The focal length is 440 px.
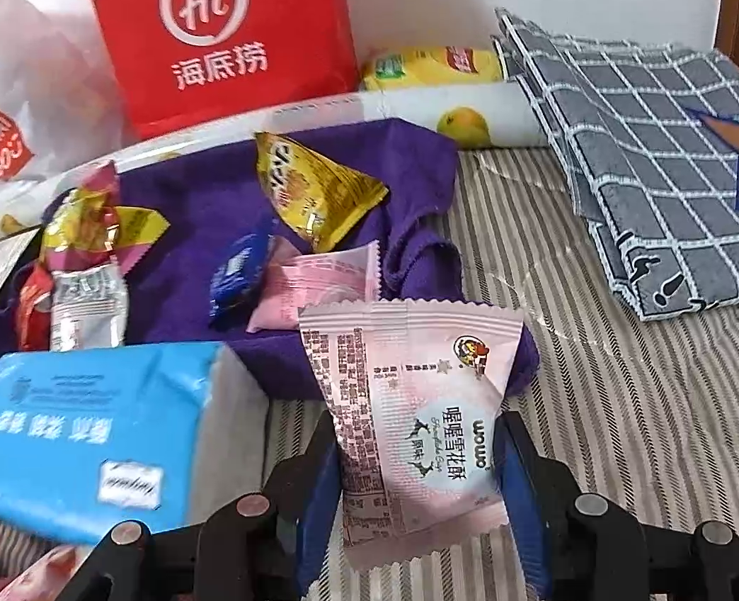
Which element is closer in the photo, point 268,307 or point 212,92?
point 268,307

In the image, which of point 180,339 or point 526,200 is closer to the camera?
point 180,339

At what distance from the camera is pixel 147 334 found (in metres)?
0.24

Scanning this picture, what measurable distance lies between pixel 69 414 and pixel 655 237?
0.961ft

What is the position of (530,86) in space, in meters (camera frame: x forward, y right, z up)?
(0.310, 0.128, 0.178)

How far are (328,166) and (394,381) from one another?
7.59 inches

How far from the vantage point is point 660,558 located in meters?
0.06

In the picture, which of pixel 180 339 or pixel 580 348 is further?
pixel 180 339

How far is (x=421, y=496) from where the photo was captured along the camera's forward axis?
107mm

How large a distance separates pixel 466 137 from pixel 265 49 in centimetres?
19.0

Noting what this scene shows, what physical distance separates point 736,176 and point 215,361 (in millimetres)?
364

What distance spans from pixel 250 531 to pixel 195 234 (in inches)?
10.69

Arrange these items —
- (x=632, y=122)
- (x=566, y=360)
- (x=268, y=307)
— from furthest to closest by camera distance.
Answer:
1. (x=632, y=122)
2. (x=268, y=307)
3. (x=566, y=360)

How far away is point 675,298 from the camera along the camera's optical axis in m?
0.18

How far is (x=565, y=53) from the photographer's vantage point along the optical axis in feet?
1.05

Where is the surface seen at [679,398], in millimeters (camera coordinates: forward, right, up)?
(169, 149, -48)

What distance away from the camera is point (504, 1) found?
0.38 m

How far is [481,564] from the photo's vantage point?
0.460 feet

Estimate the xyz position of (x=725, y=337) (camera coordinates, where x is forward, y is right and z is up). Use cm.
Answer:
(18.6, 20.1, -2.0)

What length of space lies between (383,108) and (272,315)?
0.20m

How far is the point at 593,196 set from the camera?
0.24 m

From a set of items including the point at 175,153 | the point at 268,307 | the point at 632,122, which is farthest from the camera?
the point at 175,153

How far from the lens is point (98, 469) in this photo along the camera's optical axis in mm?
124
